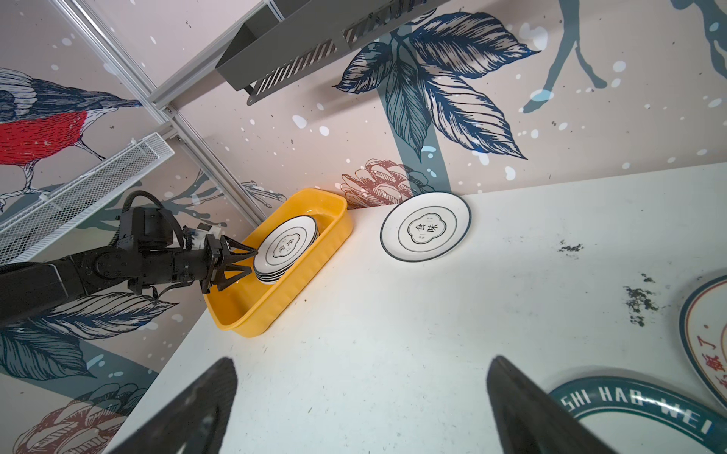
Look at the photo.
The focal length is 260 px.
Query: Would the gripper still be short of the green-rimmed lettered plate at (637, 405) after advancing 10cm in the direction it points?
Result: nope
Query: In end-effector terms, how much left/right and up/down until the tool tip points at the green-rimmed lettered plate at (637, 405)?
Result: Roughly 25.4cm right and 15.7cm down.
